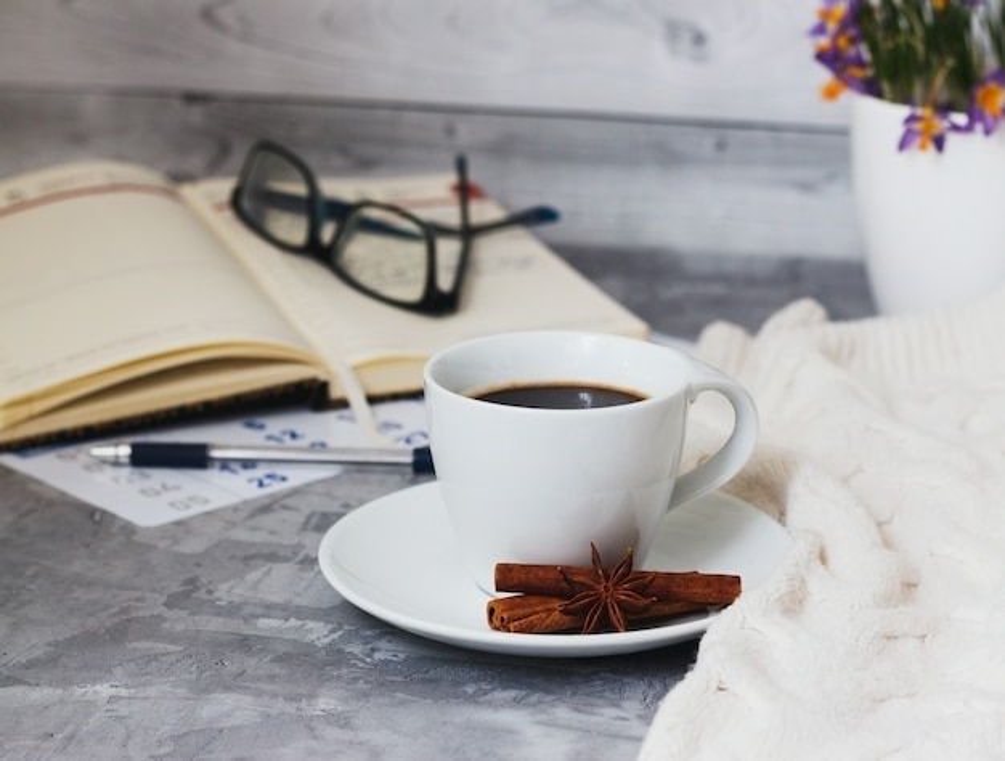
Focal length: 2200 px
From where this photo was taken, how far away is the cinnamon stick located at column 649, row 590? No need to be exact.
Around 68 cm.
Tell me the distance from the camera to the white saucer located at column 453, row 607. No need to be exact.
Around 69 cm.
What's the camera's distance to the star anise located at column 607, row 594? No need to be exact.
Around 67 cm.
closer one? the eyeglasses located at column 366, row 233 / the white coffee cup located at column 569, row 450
The white coffee cup.
